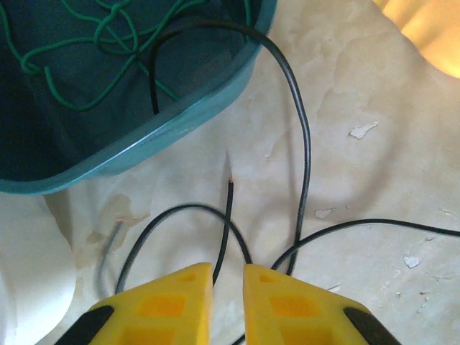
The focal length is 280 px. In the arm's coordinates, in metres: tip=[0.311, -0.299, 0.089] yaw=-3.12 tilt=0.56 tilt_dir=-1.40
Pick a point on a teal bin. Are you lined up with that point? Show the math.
Teal bin: pixel (56, 146)
Spot straight below the gripper: (239, 245)
Error right in the picture ≈ -0.115 m
Error up in the picture ≈ 0.059 m
Picture right, in the arm's axes = (cos(yaw), sin(yaw)) = (cos(-3.12), sin(-3.12)) = (-1.000, -0.022)
Picture up, in the arm's axes = (-sin(yaw), cos(yaw)) = (0.022, -1.000)
Move = error right × picture right + error up × picture up = -0.115 × (-1.000, -0.022) + 0.059 × (0.022, -1.000) = (0.116, -0.056) m
Goal = tip + move = (0.311, -0.299) + (0.116, -0.056) = (0.427, -0.355) m
Length of the move = √(0.116² + (-0.056)²) = 0.129 m
Lined up (within 0.02 m)? 0.129 ≥ 0.02, so no
